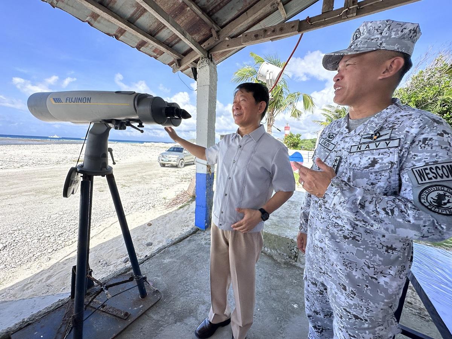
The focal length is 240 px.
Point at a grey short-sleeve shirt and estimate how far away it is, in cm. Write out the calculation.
Position in the image: (248, 174)
Opposite edges: (218, 226), (269, 135)
Apparent span = sqrt((269 - 218)^2 + (226 - 135)^2) = 104 px
Actual span: about 63.9 cm
Distance from the camera = focal length * actual span / apparent span = 240 * 63.9 / 104 = 147.5 cm
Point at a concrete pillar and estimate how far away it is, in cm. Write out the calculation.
Position in the image: (204, 140)
Opposite edges: (203, 228), (207, 59)
Apparent span = sqrt((207 - 203)^2 + (228 - 59)^2) = 169 px
Actual span: about 217.5 cm
Distance from the camera = focal length * actual span / apparent span = 240 * 217.5 / 169 = 308.9 cm
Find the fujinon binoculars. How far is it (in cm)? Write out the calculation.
Position in the image: (104, 107)
Opposite edges: (27, 104), (190, 115)
Apparent span = sqrt((190 - 27)^2 + (115 - 104)^2) = 163 px
Actual span: about 90.4 cm
Distance from the camera = focal length * actual span / apparent span = 240 * 90.4 / 163 = 133.1 cm
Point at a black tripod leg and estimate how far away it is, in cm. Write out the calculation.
Position in the image: (126, 233)
Opposite edges: (109, 174), (144, 297)
Apparent span = sqrt((144 - 109)^2 + (297 - 174)^2) = 128 px
Actual span: about 85.5 cm
Distance from the camera = focal length * actual span / apparent span = 240 * 85.5 / 128 = 160.3 cm
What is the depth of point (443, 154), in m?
0.787
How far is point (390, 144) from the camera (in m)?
0.893
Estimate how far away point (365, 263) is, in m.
0.942
